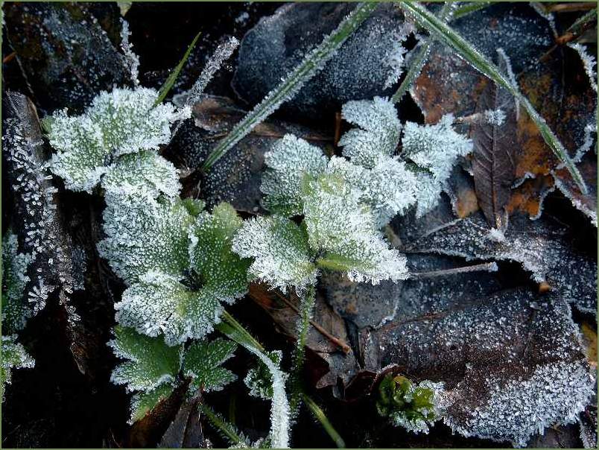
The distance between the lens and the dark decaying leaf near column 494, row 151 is 17.0 centimeters.
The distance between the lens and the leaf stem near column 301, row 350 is 15.4 centimeters.
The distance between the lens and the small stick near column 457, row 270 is 16.4 centimeters.
